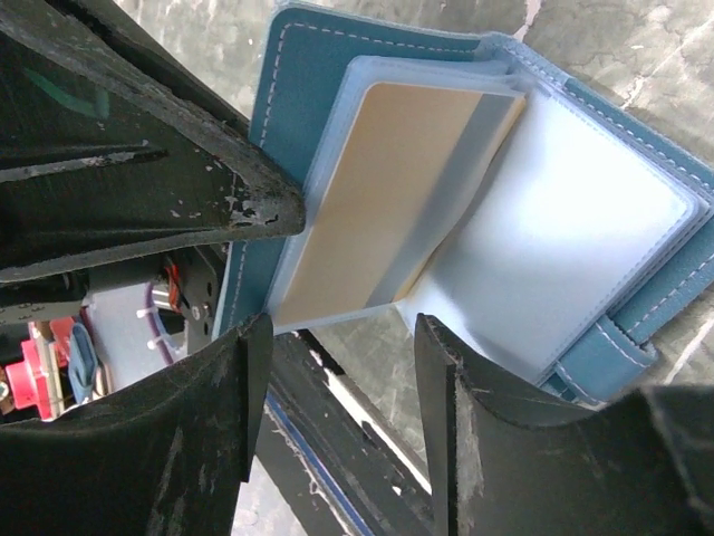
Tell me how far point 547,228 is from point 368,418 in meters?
0.137

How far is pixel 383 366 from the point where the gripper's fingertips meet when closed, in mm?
70

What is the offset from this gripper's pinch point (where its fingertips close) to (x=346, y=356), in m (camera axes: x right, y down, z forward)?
(-0.001, 0.025, 0.084)

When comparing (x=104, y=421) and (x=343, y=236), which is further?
(x=343, y=236)

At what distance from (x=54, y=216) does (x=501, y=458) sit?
0.368 feet

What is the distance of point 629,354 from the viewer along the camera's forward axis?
0.386 feet

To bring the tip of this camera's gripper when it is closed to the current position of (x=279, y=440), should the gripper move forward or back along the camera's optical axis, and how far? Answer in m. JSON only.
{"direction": "forward", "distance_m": 0.143}

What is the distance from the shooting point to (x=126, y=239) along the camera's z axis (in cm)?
11.8

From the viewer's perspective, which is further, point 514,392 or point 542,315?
point 542,315

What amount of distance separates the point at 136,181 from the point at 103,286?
0.835 ft

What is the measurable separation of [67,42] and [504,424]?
0.102 metres

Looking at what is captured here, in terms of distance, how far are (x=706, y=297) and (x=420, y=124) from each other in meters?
0.080

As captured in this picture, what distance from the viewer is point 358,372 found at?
0.747ft

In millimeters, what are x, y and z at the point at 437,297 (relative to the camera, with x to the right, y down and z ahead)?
(27, 10, 163)

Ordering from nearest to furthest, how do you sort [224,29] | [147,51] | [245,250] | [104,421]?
[104,421] → [147,51] → [245,250] → [224,29]

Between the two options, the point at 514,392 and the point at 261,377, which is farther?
the point at 261,377

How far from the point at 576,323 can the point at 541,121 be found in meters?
0.052

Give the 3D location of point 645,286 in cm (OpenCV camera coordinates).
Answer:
(6.9, 0.4, 11.5)

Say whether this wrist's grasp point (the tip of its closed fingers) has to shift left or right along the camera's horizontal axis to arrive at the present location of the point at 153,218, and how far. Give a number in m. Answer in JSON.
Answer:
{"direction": "left", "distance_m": 0.045}

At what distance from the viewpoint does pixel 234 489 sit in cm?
10.8

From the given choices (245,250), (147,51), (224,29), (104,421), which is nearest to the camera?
(104,421)

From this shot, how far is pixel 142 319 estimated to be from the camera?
0.478m

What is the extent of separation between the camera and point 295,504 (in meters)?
0.293

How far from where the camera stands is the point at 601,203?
11.4 cm

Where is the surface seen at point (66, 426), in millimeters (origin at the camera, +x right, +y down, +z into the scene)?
(-40, 22, 66)

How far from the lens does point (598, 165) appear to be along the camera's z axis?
11.3cm

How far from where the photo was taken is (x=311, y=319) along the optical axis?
15.7cm
